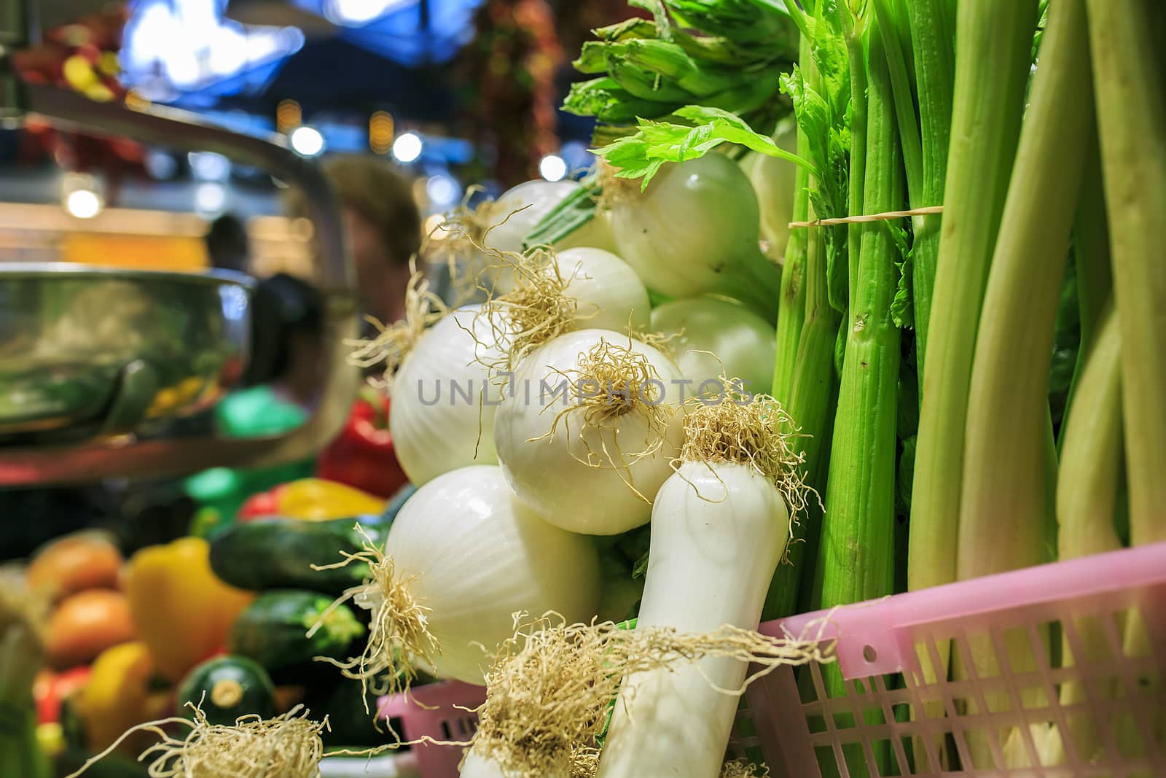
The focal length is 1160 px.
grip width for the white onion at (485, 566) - 2.9 in.
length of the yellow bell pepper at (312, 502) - 4.4 in.
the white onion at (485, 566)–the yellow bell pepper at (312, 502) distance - 18.3 in.
